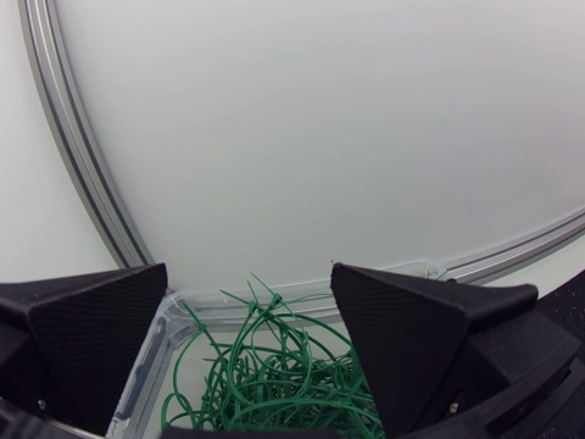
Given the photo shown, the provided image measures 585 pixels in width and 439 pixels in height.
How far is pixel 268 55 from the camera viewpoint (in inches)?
10.38

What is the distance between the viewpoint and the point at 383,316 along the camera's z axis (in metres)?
0.078

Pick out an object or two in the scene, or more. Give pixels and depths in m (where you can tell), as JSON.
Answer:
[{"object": "bin", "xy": [152, 355], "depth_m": 0.222}, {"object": "looped ties", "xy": [272, 359]}]

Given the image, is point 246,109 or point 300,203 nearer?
point 246,109

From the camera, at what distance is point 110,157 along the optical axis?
12.55 inches

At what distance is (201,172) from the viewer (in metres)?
0.335

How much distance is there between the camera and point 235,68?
27.0 centimetres

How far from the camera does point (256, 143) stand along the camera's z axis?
31.7 cm

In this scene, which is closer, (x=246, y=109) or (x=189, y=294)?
(x=189, y=294)

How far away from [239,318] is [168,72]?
287 mm

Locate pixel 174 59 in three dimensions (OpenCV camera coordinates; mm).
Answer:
(-131, -186, 259)

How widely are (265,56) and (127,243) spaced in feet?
1.028

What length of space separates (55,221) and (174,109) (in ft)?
0.685

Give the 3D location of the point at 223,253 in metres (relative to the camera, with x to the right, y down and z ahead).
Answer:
(-0.101, 0.051, 0.401)

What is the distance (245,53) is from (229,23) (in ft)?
0.131

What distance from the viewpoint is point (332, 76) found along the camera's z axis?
0.908ft

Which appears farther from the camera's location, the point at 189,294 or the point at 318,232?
the point at 318,232

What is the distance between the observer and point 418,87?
0.280m
